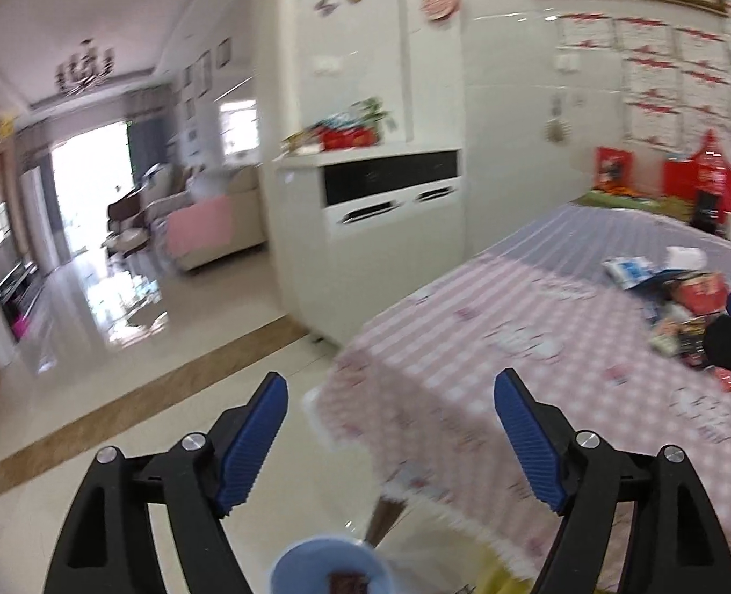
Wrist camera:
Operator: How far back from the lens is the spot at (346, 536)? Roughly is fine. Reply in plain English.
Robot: 0.73 metres or so.
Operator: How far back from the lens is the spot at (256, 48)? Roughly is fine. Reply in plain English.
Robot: 1.16 metres or so.
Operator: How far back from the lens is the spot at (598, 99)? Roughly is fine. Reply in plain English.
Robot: 0.95 metres or so.
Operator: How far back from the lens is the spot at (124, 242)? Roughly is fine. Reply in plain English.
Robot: 2.36 metres or so.
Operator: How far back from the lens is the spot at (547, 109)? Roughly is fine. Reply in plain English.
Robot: 1.15 metres or so.
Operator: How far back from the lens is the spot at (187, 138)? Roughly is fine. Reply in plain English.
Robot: 3.83 metres or so.
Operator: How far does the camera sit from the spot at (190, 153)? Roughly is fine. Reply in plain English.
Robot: Estimated at 3.87 metres.
